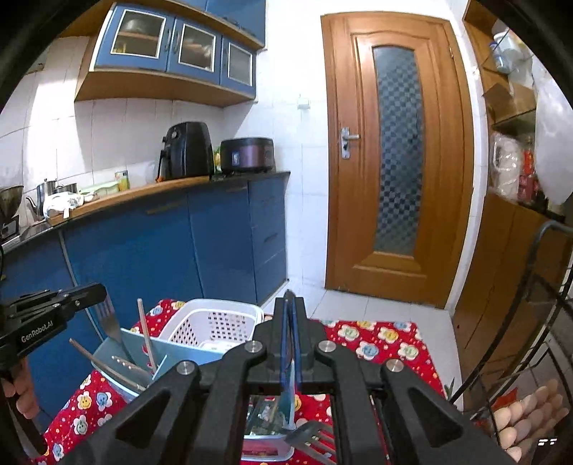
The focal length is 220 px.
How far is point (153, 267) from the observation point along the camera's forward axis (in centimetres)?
63.1

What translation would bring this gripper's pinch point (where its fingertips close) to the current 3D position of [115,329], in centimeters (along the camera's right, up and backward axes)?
(-18.2, -4.9, -3.8)

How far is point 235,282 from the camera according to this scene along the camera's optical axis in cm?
107.0

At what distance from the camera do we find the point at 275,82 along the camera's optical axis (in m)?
1.150

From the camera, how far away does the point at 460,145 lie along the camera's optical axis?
0.821 meters

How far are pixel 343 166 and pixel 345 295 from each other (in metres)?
0.842

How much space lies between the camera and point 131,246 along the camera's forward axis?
0.546 metres

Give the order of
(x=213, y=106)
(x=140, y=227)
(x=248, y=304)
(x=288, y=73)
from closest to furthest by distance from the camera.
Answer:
(x=248, y=304) < (x=140, y=227) < (x=288, y=73) < (x=213, y=106)

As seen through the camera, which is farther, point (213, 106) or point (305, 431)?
point (213, 106)

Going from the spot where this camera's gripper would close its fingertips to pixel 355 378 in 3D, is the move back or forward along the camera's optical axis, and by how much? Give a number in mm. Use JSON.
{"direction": "back", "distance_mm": 67}

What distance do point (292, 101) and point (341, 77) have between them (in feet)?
1.179

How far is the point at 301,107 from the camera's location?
1.160 metres

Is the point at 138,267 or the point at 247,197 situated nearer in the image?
the point at 138,267

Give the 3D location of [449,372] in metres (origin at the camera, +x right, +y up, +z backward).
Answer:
(0.787, -0.600, -0.715)

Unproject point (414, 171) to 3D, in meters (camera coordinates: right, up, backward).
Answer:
(0.703, 0.426, -1.018)

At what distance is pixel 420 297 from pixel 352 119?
117.2 centimetres

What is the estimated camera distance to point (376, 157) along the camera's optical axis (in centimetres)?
107.9

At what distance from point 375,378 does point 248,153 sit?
3.962ft

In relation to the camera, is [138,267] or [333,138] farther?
[333,138]

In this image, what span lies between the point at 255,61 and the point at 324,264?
155.8cm

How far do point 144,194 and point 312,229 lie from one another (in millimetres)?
1073

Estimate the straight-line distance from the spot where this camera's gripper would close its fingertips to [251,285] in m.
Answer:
1.121

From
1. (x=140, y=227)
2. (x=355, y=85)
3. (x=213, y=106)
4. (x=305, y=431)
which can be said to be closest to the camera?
(x=305, y=431)

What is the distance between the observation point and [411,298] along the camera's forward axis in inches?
49.07

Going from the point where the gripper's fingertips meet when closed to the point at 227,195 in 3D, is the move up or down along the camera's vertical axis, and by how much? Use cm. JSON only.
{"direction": "up", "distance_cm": 26.7}

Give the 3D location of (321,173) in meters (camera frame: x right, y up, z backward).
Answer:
(0.211, 0.457, -1.275)

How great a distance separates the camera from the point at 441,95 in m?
0.756
